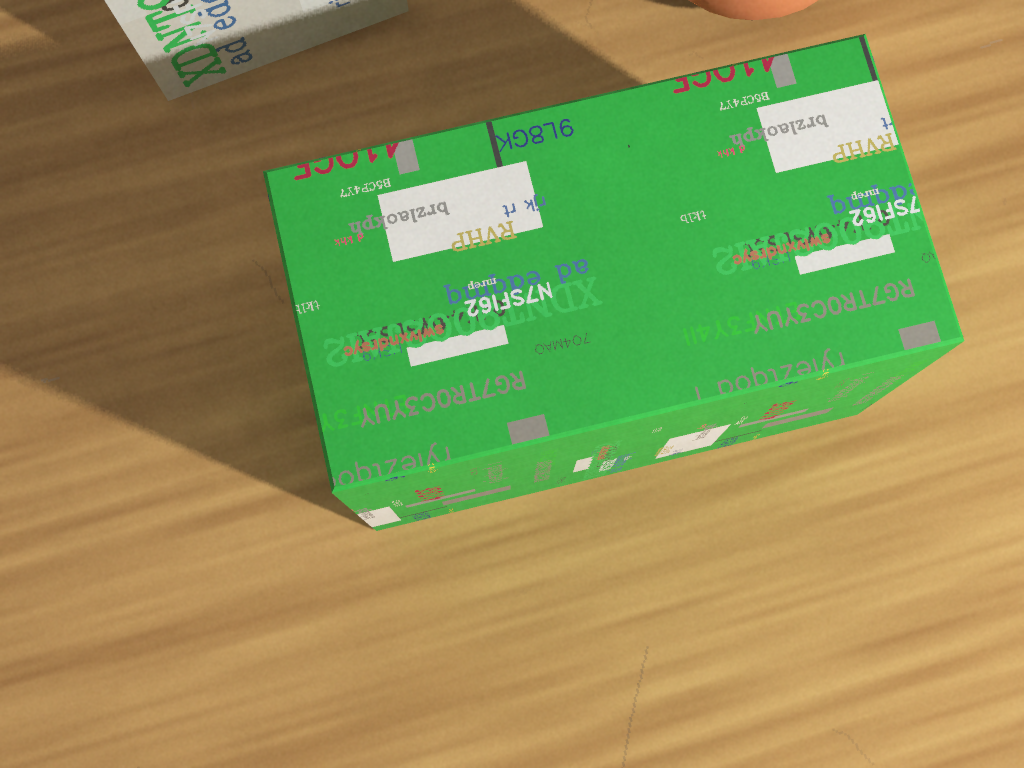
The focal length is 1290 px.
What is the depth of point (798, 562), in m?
0.305
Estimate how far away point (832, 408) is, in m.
0.287
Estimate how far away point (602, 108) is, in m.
0.245
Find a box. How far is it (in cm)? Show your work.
Position in the image: (608, 282)
Edges: (302, 354), (923, 213)
Apparent span = √((923 - 302)² + (354 - 213)²) = 637 px
Real span ≈ 11.9 cm
Depth = focal length × real span / apparent span = 1290 × 11.9 / 637 = 24.1 cm
